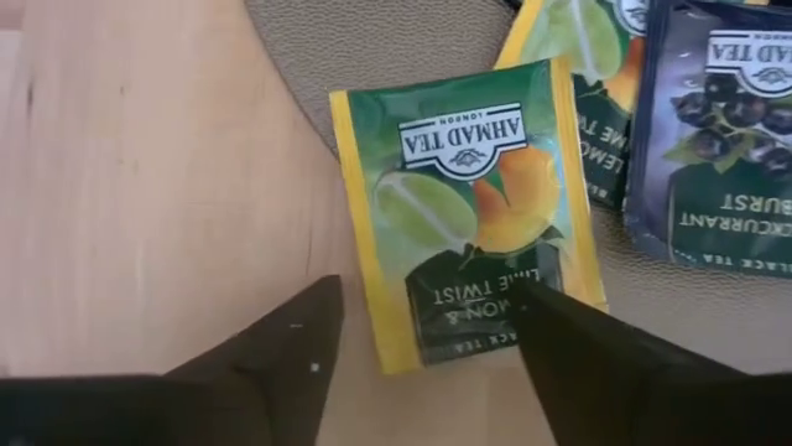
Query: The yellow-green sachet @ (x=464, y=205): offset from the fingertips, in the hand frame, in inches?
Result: 0.3 in right, 1.0 in up, 0.0 in forward.
